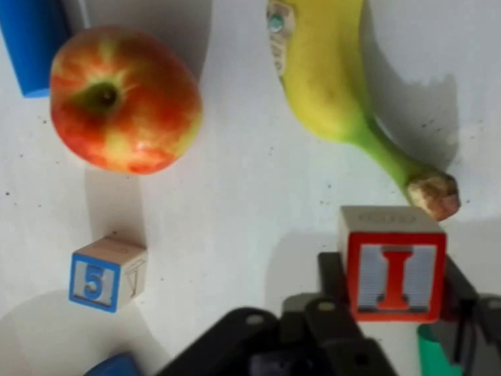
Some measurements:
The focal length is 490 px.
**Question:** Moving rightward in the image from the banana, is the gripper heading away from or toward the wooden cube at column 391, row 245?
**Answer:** toward

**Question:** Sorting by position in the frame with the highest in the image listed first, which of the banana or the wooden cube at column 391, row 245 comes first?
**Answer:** the banana

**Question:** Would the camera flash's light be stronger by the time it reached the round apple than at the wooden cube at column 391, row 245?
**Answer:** no

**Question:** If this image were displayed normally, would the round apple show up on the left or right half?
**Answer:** left

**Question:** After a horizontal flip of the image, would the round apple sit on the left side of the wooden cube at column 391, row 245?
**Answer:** no

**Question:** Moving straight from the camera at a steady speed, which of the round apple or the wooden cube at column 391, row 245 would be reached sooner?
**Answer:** the wooden cube

